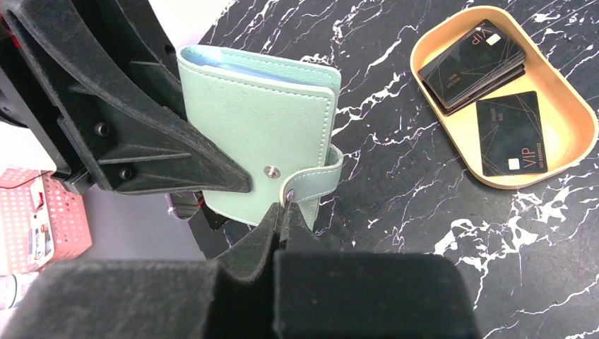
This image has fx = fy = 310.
Input: Please, the length of the single card at pixel [510, 134]? (in meters)
Output: ~0.084 m
Input: Estimate the camera's range to the tan oval tray at pixel [565, 141]. (in meters)
Output: ~0.286 m
Input: How far back from the lens is the single card at pixel [510, 134]? (in meters)
Output: ~0.310 m
